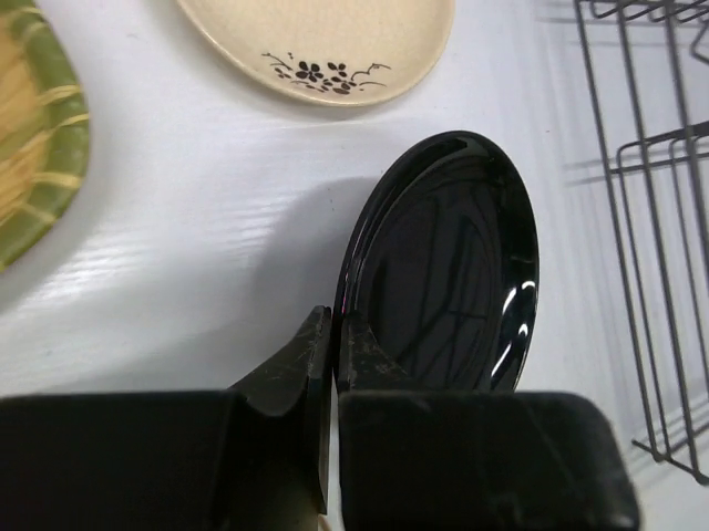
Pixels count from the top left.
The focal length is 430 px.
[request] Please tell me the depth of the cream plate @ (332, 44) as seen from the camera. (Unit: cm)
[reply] 21.6 centimeters
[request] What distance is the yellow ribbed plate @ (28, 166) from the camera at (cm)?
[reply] 14.0 centimeters
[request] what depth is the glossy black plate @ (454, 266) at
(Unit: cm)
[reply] 19.4 centimeters
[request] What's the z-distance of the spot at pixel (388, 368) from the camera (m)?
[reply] 0.093 meters
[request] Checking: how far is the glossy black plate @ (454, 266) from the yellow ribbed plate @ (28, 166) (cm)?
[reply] 16.3 centimeters
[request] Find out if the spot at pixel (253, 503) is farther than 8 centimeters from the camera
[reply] no
